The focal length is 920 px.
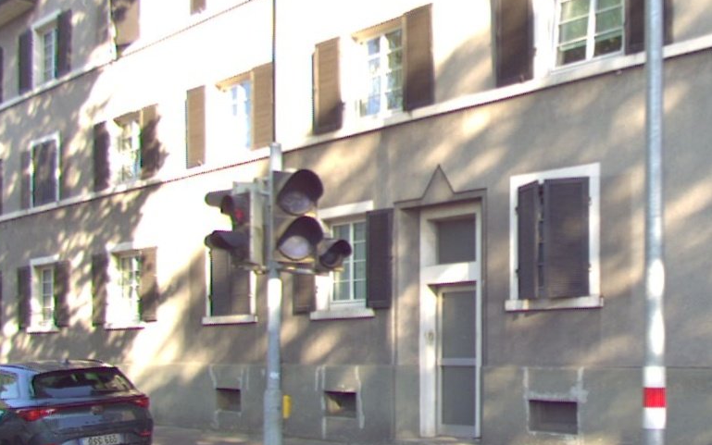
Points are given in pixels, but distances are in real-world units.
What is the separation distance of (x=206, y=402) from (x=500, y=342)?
7.11m

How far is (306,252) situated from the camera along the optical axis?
7.88 metres

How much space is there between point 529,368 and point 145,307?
9968 mm

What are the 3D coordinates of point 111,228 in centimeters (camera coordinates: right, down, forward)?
(-504, 19, 2066)

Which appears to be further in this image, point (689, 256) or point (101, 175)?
point (101, 175)

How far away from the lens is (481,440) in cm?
1220

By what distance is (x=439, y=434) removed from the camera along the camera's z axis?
13.4 metres

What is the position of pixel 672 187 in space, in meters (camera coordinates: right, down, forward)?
(3.63, -0.41, 10.29)

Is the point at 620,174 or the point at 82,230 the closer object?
the point at 620,174

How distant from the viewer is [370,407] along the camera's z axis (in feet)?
45.0

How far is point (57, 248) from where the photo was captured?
74.0 ft

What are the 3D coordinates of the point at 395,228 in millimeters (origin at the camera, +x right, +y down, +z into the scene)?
(611, 78, 13830)

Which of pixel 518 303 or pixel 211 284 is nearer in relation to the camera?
pixel 518 303

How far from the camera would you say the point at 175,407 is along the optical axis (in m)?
18.1

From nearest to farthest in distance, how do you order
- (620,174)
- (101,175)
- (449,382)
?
(620,174), (449,382), (101,175)

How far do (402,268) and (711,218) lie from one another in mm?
5044

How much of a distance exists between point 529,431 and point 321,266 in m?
4.49

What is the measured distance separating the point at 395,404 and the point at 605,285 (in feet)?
13.2

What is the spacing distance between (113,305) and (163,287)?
2.14 meters

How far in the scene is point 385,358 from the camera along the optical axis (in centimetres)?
1375

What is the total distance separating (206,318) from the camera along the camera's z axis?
17.5m

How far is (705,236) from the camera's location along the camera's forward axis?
9.87m

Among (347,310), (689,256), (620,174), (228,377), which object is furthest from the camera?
(228,377)
